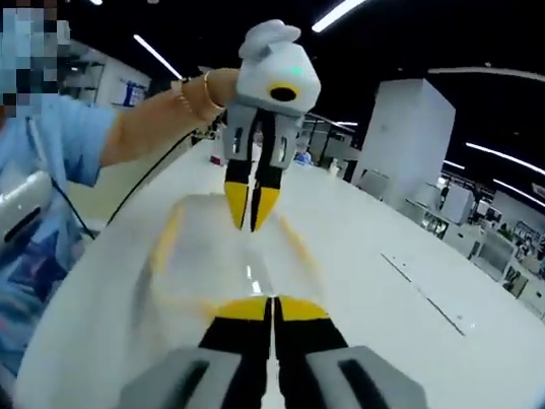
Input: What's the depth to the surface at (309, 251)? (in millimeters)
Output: Somewhere near 398 millimeters.
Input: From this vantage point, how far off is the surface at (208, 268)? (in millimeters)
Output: 269 millimeters.
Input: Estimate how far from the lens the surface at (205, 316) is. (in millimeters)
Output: About 192 millimeters.
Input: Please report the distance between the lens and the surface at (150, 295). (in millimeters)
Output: The camera is 189 millimeters from the surface at (150, 295).
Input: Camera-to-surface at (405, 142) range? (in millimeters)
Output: 2616 millimeters, roughly.
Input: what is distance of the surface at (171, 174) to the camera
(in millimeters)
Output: 597 millimeters.
